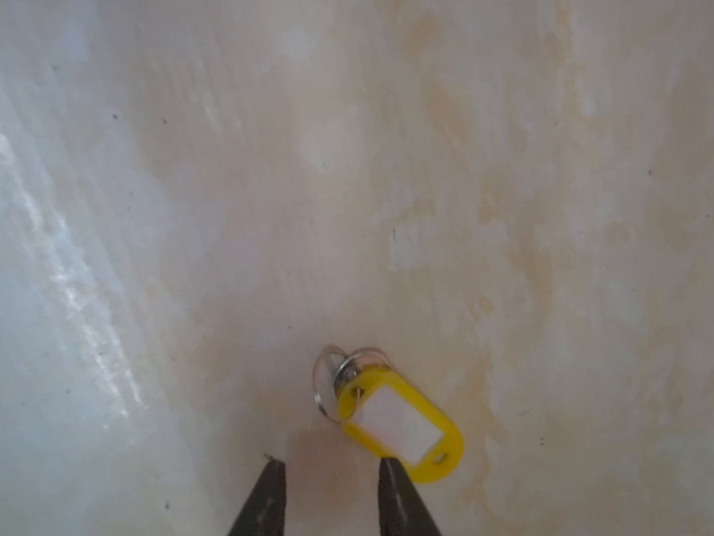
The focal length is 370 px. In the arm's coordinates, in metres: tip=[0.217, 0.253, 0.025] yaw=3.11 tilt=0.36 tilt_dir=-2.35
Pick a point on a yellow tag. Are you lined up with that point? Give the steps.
Yellow tag: pixel (392, 420)
Spot straight below the gripper: (315, 443)
Error right in the picture ≈ 0.023 m
Error up in the picture ≈ 0.005 m
Picture right, in the arm's axes = (cos(yaw), sin(yaw)) = (cos(3.11), sin(3.11)) = (-1.000, 0.032)
Picture up, in the arm's axes = (-sin(yaw), cos(yaw)) = (-0.032, -1.000)
Move = error right * picture right + error up * picture up = 0.023 * (-1.000, 0.032) + 0.005 * (-0.032, -1.000) = (-0.023, -0.004) m
New position = tip + move = (0.217, 0.253) + (-0.023, -0.004) = (0.194, 0.249) m
Distance to move = sqrt((-0.023)^2 + (-0.004)^2) = 0.023 m
Lined up (within 0.02 m)? 0.023 >= 0.02, so no
